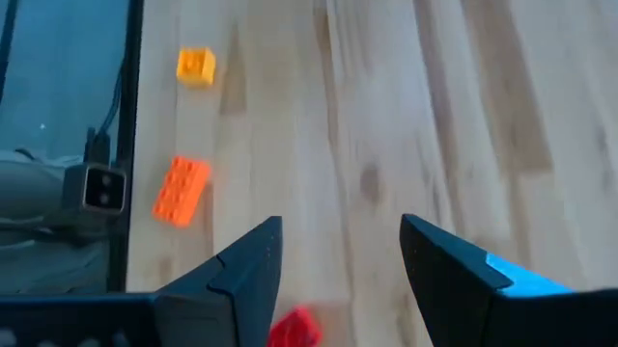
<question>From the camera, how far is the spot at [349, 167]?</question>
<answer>Approximately 11.4 in.</answer>
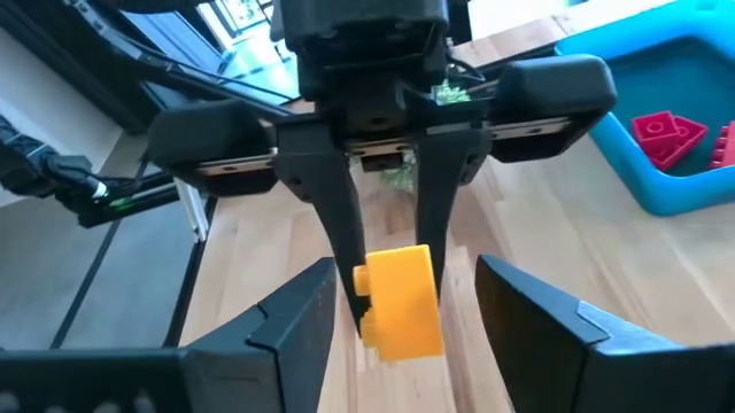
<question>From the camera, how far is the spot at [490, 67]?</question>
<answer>Approximately 21.7 in.</answer>
